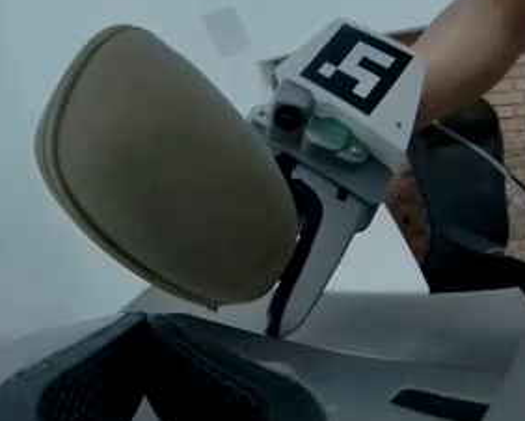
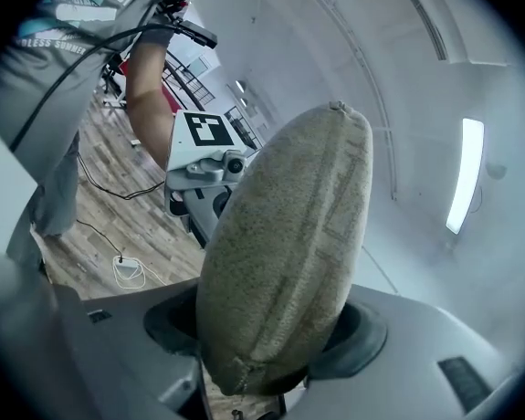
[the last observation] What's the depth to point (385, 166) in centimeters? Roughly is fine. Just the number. 236
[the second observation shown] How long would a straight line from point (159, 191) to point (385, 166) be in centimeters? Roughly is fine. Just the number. 425
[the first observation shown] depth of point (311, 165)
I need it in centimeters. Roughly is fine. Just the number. 18
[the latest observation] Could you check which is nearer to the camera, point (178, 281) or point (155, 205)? point (178, 281)
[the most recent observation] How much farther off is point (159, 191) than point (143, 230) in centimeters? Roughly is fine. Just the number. 46
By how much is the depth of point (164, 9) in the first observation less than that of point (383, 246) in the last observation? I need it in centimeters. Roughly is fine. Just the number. 115
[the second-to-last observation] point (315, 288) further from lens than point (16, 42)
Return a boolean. False
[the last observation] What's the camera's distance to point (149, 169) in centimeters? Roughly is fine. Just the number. 166
